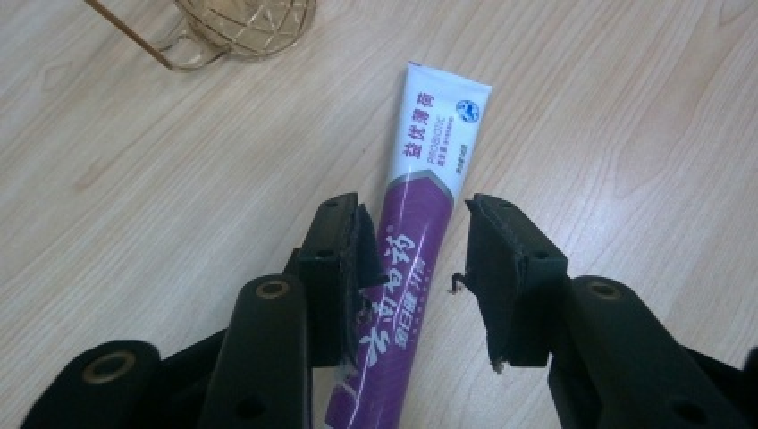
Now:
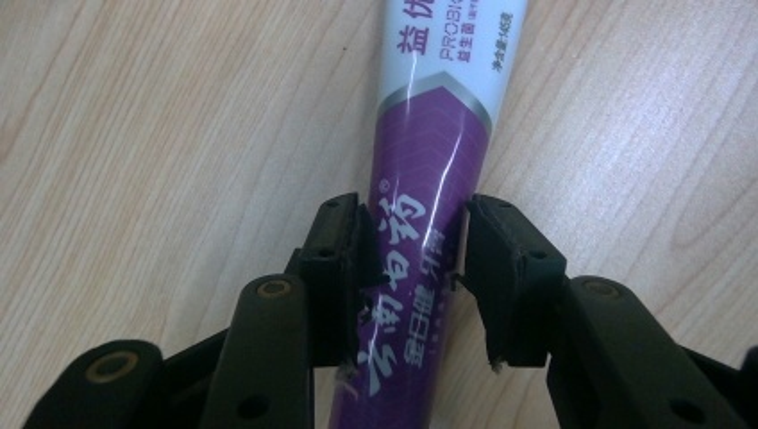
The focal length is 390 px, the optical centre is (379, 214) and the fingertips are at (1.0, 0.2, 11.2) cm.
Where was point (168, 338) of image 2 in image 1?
[190, 341]
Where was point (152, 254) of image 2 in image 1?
[195, 271]
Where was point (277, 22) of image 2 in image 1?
[322, 128]
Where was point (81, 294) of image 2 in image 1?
[120, 299]
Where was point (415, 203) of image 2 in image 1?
[409, 240]
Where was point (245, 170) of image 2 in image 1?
[283, 218]
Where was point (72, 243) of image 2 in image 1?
[125, 258]
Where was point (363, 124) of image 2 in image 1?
[373, 196]
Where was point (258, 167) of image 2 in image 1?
[292, 217]
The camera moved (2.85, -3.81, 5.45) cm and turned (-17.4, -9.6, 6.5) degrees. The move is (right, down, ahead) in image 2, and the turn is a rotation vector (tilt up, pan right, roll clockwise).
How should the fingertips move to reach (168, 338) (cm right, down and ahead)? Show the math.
In image 1: (190, 341)
Lens distortion: small
Corrected for the turn = (190, 341) rotated by (17.4, 9.6, -6.5) degrees = (280, 229)
Parallax in x = 280 − 168 = 112 px
Pixels from centre = 280 − 379 = -99 px
Depth = (focal length × move right − pixels from centre × move ahead) ÷ parallax = (390 × 2.85 − (-99) × 5.45) ÷ 112 = (1111.5 − (-539.55)) ÷ 112 = 1651.05 ÷ 112 = 14.7 cm
Right of the camera = (x − centre x) × depth ÷ focal length = (168 − 379) × 14.7 ÷ 390 = -8.0 cm
Down from the camera = (y − centre y) × depth ÷ focal length = (338 − 214) × 14.7 ÷ 390 = 4.7 cm
From the fingertips = (right, down, depth) − fingertips = (-8.0, 4.7, 14.7) − (1.0, 0.2, 11.2) = (-9.0, 4.5, 3.5) cm
Between the fingers? no
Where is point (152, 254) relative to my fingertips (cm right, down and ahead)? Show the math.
In image 1: (195, 271)
Lens distortion: small
Corrected for the turn = (195, 271) rotated by (17.4, 9.6, -6.5) degrees = (271, 167)
Parallax in x = 271 − 152 = 119 px
Pixels from centre = 271 − 379 = -108 px
Depth = (focal length × move right − pixels from centre × move ahead) ÷ parallax = (390 × 2.85 − (-108) × 5.45) ÷ 119 = (1111.5 − (-588.6)) ÷ 119 = 1700.1 ÷ 119 = 14.3 cm
Right of the camera = (x − centre x) × depth ÷ focal length = (152 − 379) × 14.3 ÷ 390 = -8.3 cm
Down from the camera = (y − centre y) × depth ÷ focal length = (254 − 214) × 14.3 ÷ 390 = 1.5 cm
From the fingertips = (right, down, depth) − fingertips = (-8.3, 1.5, 14.3) − (1.0, 0.2, 11.2) = (-9.3, 1.3, 3.1) cm
Between the fingers? no
